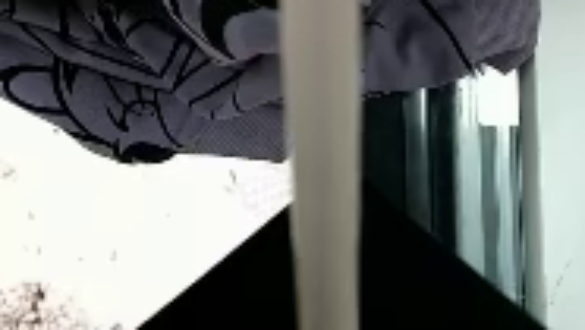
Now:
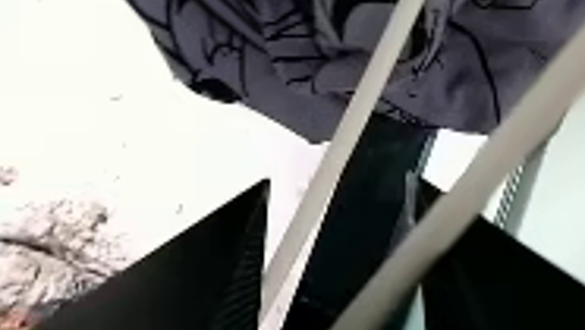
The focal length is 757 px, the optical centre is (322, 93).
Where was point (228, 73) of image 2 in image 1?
[148, 132]
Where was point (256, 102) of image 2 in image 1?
[197, 146]
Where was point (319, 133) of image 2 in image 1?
[278, 150]
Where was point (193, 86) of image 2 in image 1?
[121, 159]
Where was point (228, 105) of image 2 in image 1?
[167, 161]
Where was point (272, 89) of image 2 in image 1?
[203, 128]
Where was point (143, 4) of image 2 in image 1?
[28, 97]
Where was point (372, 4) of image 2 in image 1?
[243, 14]
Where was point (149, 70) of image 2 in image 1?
[70, 159]
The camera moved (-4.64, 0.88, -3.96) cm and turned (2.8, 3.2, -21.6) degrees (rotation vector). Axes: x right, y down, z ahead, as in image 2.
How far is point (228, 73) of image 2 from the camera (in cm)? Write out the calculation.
Same point in image 1: (148, 132)
Lens distortion: small
With the camera's turn undone = (148, 132) rotated by (-2.8, -3.2, 21.6) degrees = (94, 93)
Disparity in x = 94 - 228 = -134 px
Pixels from centre = 94 - 322 = -228 px
Depth = (focal length * move right - pixels from centre * move ahead) / disparity = (757 * (-4.64) - (-228) * (-3.96)) / (-134) = (-3512.48 - 902.88) / (-134) = -4415.36 / (-134) = 33.0 cm
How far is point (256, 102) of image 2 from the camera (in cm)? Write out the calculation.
Same point in image 1: (197, 146)
Lens distortion: small
With the camera's turn undone = (197, 146) rotated by (-2.8, -3.2, 21.6) degrees = (136, 125)
Disparity in x = 136 - 256 = -120 px
Pixels from centre = 136 - 322 = -186 px
Depth = (focal length * move right - pixels from centre * move ahead) / disparity = (757 * (-4.64) - (-186) * (-3.96)) / (-120) = (-3512.48 - 736.56) / (-120) = -4249.04 / (-120) = 35.4 cm
